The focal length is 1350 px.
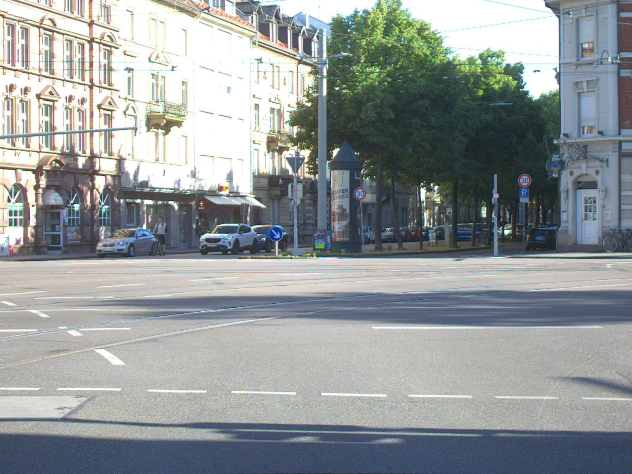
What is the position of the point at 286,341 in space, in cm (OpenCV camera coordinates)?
(-34, 117, 1533)

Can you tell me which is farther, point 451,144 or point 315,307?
point 451,144

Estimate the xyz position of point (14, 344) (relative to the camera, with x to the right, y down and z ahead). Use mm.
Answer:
(-3247, 1153, 14608)

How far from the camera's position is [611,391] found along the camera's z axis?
11.5m

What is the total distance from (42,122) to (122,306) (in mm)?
48624

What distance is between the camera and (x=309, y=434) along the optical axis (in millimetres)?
9092

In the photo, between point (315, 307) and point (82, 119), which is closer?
point (315, 307)

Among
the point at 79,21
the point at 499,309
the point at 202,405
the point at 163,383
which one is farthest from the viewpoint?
the point at 79,21

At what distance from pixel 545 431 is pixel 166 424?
103 inches

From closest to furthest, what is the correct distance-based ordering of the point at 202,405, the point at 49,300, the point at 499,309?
1. the point at 202,405
2. the point at 499,309
3. the point at 49,300

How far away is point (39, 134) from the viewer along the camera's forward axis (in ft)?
191

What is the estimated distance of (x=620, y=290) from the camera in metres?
24.3

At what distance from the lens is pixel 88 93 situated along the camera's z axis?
71698 mm

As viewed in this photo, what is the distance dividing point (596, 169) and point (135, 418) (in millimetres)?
50928

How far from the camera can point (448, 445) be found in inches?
346

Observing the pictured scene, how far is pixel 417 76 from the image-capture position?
6987 centimetres

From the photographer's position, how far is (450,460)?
8.28m

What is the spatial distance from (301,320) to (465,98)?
52.4 m

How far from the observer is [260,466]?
7957 mm

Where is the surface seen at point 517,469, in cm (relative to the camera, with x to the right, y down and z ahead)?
(119, 137, 802)

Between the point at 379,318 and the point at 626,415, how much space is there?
838cm

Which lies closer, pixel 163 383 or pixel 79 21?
pixel 163 383

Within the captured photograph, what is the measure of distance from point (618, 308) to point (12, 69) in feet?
158
